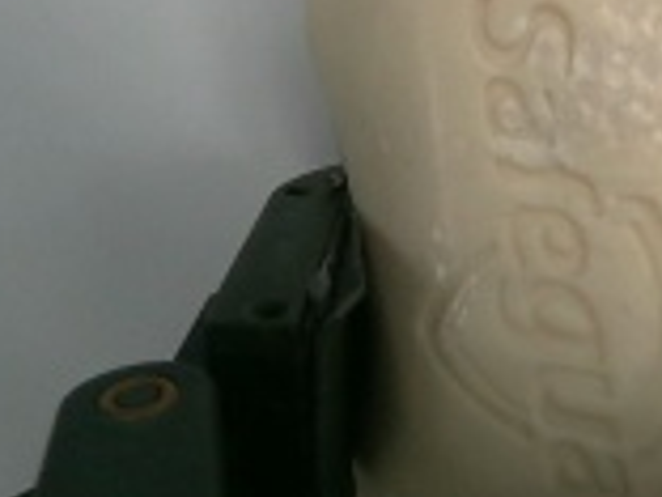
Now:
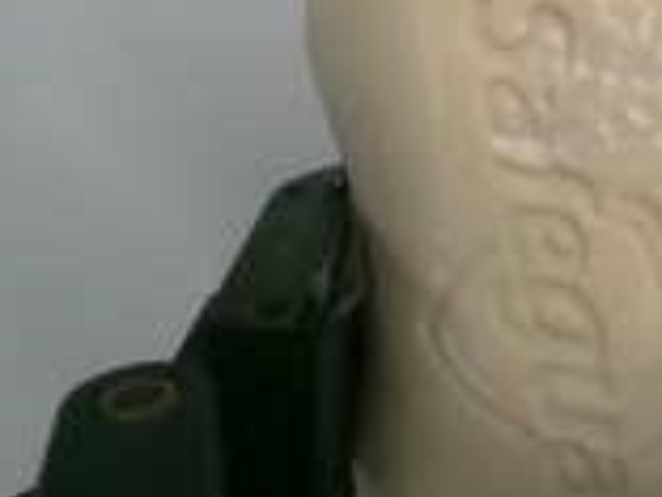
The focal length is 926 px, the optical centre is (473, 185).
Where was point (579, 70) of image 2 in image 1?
moved
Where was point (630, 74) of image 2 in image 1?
moved
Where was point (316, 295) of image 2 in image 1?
on the gripper
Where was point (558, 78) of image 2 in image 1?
moved
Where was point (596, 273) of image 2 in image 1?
moved
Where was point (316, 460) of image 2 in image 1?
on the gripper
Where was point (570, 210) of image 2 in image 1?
moved
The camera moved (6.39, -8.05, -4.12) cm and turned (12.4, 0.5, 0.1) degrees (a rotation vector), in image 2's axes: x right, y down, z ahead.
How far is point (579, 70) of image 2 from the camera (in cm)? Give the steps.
Same point in image 1: it moved, so can't triangulate
Depth by eye ≈ 7.9 cm
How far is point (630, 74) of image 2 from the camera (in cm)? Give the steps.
Same point in image 1: it moved, so can't triangulate
Depth by eye ≈ 7.9 cm
